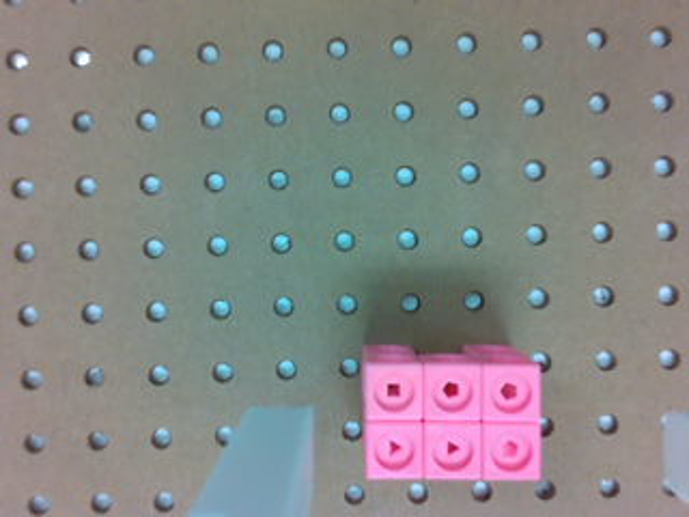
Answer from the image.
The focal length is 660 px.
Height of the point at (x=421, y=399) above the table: 40mm
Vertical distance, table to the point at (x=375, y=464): 40mm
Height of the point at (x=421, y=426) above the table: 40mm
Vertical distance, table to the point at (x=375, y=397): 39mm
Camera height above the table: 263mm
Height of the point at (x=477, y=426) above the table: 40mm
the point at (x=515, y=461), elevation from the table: 38mm
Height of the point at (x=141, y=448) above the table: 0mm
